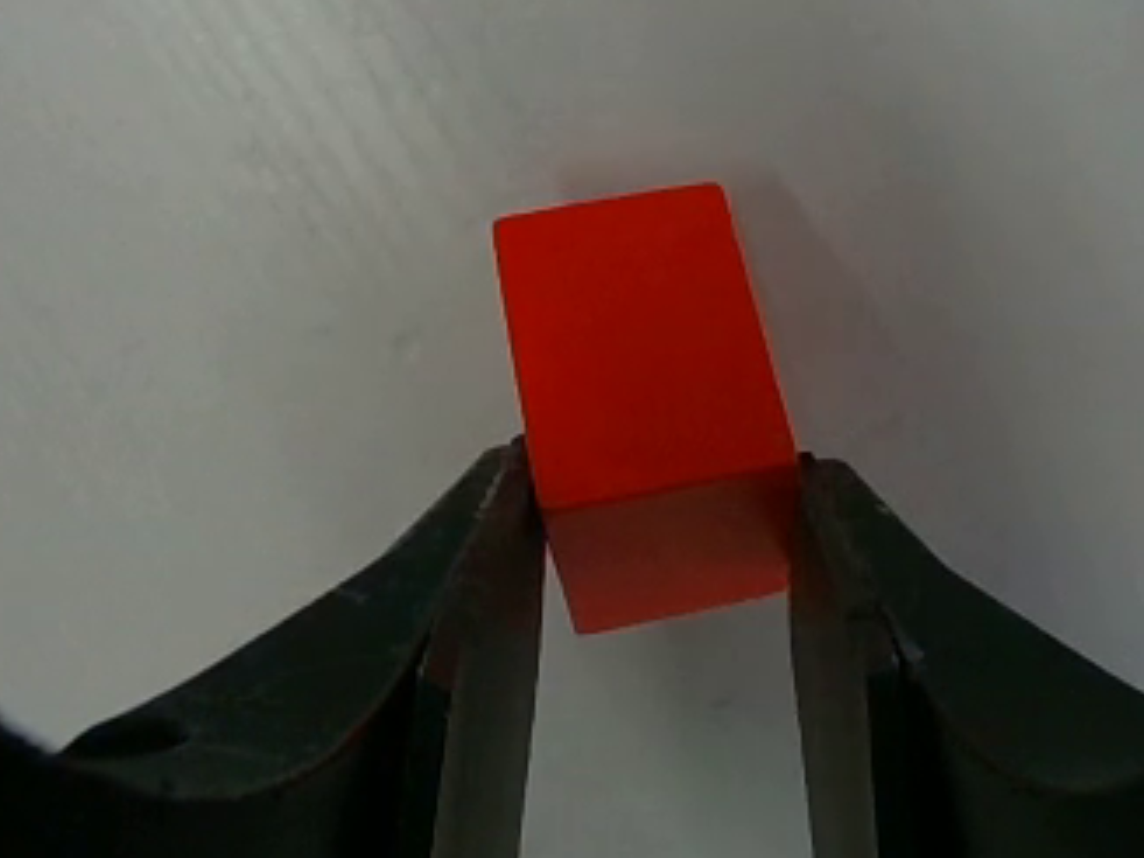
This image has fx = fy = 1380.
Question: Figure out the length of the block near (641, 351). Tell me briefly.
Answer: around 47 mm

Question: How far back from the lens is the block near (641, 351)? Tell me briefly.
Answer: Maybe 136 mm.

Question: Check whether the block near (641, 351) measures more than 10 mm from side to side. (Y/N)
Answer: Y

